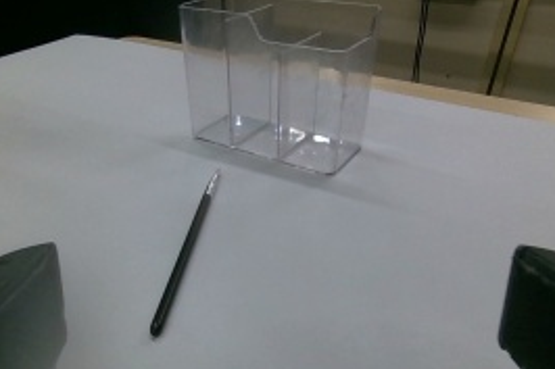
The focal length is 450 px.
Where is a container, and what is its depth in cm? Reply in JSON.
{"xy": [278, 51], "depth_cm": 28.4}
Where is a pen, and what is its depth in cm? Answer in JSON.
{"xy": [161, 315], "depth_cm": 21.1}
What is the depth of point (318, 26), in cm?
31.9
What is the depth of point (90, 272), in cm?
24.3
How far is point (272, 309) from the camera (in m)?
0.217
